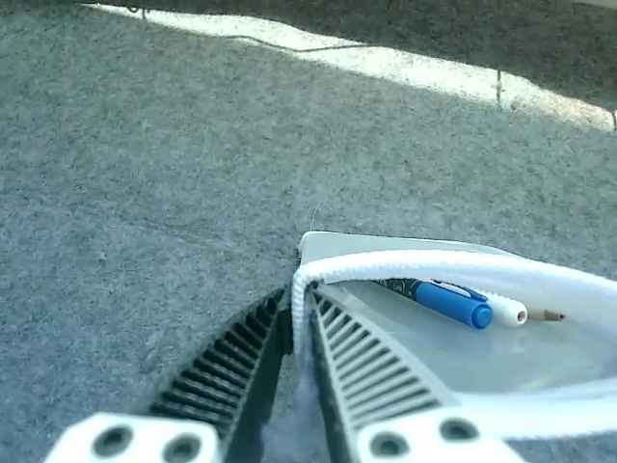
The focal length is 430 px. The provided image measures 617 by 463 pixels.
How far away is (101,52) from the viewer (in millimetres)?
359

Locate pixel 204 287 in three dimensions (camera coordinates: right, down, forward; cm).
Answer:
(-7.3, 3.8, 30.5)

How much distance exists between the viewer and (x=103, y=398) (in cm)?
28.4

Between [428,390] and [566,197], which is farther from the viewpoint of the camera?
[566,197]

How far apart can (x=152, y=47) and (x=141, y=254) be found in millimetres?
176

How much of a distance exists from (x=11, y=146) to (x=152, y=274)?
0.504 ft

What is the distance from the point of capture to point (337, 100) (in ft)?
1.156

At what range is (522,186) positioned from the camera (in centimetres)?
33.3

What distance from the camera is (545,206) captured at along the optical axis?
12.94 inches

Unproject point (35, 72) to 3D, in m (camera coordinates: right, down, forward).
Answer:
(-0.221, -0.130, 0.352)

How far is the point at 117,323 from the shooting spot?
297 millimetres

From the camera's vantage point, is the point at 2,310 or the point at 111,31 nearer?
the point at 2,310

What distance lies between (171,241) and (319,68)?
184 mm

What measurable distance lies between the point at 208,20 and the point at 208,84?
62mm

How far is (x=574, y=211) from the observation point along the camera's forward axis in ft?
1.076

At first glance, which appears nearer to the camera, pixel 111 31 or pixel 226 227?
pixel 226 227

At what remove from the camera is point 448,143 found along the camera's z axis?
1.125 ft
